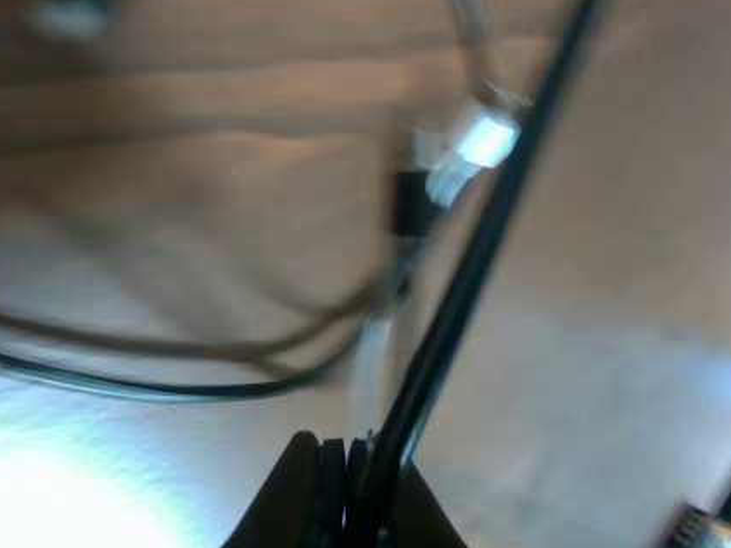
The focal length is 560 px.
What's the z-distance of pixel column 97, row 382 from the camera? Roughly is fine. Tell me briefly. Maybe 13cm.
What's the z-distance of pixel column 540, row 31 from the camera? Roughly is fine. Tell me briefly. Maybe 23cm.
What's the z-distance of pixel column 261, row 453 from the camera? Roughly is fine. Tell me briefly. Maybe 17cm.
What's the z-distance of pixel column 61, row 211 from the camera? Roughly is fine. Tell me briefly. Maybe 12cm.
What's the z-distance of pixel column 583, row 97 from the camera? Roughly is fine. Tell me briefly. Maybe 26cm.
